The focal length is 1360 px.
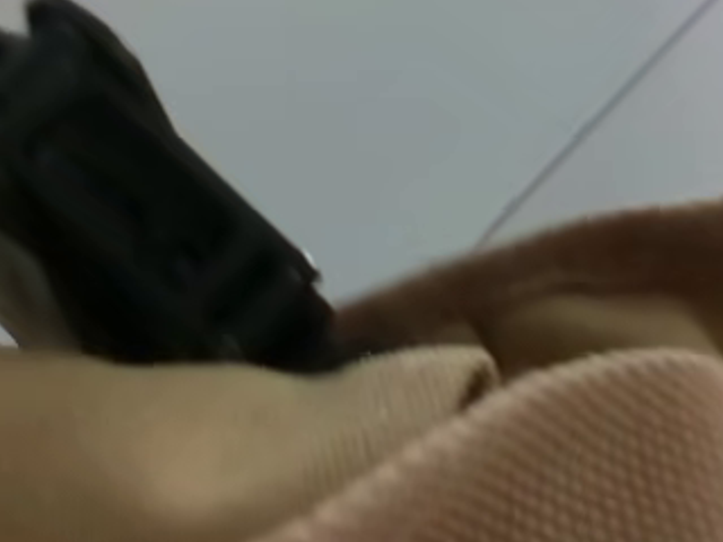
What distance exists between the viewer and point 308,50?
2.652 ft

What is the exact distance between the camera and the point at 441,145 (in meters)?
0.74

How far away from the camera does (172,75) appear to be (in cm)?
83.2

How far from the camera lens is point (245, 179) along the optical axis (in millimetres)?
767

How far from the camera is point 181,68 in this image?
0.83m

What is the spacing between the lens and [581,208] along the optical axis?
2.263 ft

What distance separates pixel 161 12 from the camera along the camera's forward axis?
866mm

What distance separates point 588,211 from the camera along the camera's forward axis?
688mm

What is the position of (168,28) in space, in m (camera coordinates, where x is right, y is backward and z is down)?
(-0.119, -0.856, -0.150)

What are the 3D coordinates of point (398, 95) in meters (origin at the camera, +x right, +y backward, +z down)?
(0.021, -0.767, -0.099)

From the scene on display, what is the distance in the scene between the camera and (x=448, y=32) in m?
0.78
